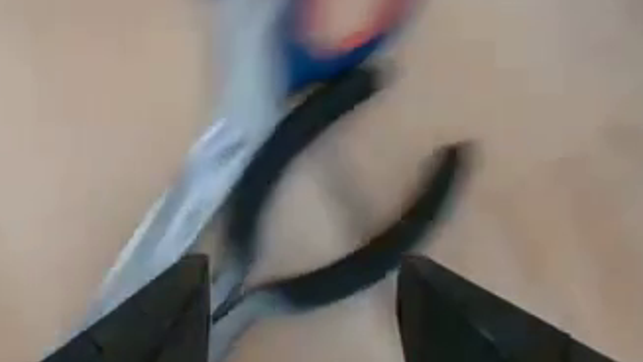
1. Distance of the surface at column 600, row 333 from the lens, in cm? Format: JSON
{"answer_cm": 20.5}
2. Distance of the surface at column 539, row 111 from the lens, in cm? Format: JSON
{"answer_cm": 21.4}
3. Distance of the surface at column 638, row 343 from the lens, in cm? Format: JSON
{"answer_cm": 20.7}
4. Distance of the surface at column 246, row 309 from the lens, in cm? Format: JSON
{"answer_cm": 17.6}
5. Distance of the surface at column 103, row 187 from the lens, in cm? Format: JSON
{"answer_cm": 17.6}
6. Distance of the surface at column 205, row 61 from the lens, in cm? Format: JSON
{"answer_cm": 19.0}
